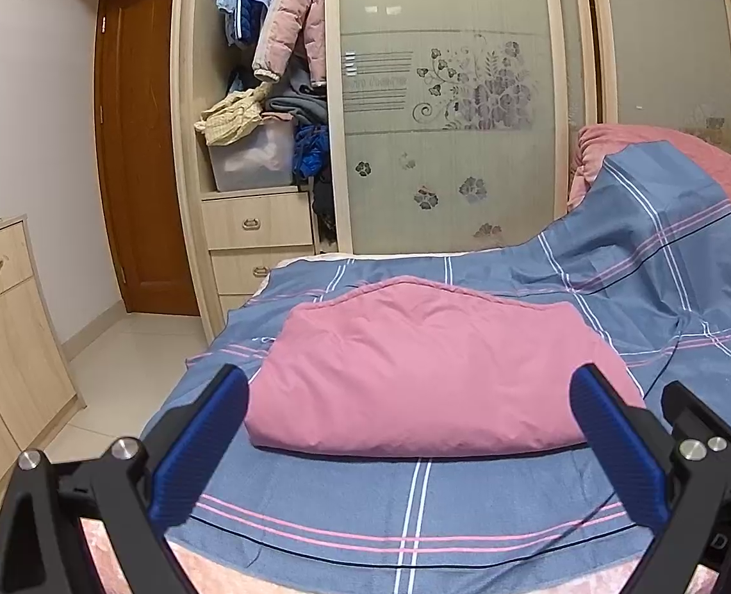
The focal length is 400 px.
### Does the point at (353,462) appear closer to the camera than the blue plaid sheet at (421,514) in this picture? True or false?
False.

### Estimate the extra distance from the camera to the door at (145,136) compared with the point at (297,439).
1265 millimetres.

### The point at (129,197) vs the folded pink cloth at (440,373): is the first one farther from the camera? True or false?
True.

### Which is at a greater distance from the camera, the point at (557,192) or the point at (114,255)?
The point at (114,255).

### The point at (699,27) is how far from the camera?
892 millimetres.

### Checking: how far is the point at (421,227) from my camera right now?
1340 millimetres.

